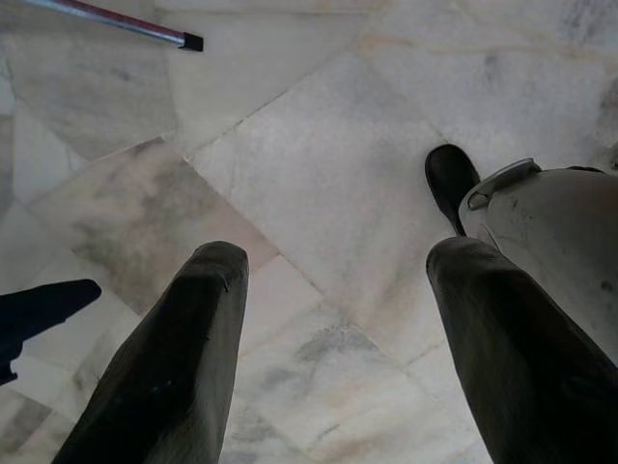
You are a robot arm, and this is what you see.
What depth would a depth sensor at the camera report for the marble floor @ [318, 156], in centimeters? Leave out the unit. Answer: 63.8
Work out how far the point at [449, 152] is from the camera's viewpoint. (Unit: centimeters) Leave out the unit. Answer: 59.7
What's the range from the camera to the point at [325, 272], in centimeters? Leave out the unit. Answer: 67.9
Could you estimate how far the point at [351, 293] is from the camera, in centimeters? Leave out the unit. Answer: 67.9
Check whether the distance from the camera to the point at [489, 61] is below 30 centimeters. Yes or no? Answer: No.
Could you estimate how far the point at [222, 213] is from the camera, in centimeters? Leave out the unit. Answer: 68.7
